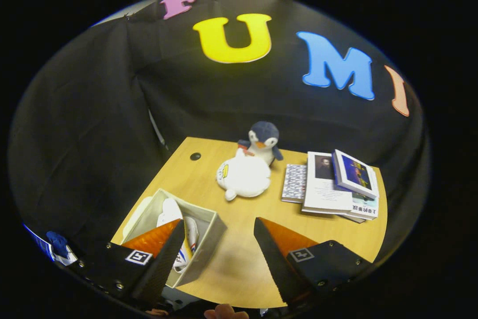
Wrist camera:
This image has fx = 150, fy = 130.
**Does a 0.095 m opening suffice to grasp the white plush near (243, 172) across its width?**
no

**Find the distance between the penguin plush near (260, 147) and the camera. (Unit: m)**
Around 0.473 m.

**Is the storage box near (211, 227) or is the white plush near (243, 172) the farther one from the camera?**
Probably the white plush.

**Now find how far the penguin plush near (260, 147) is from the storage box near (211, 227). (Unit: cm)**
That's roughly 32.9 cm.

